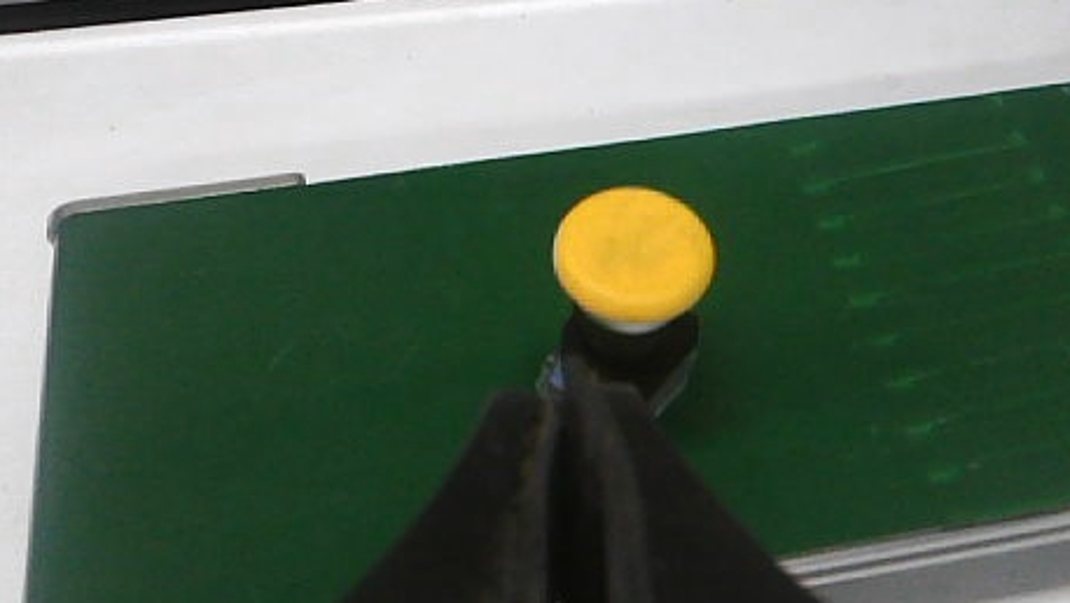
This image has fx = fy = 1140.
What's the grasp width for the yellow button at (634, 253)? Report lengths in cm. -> 3.9 centimeters
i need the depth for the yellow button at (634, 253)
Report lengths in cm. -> 27.8 centimeters
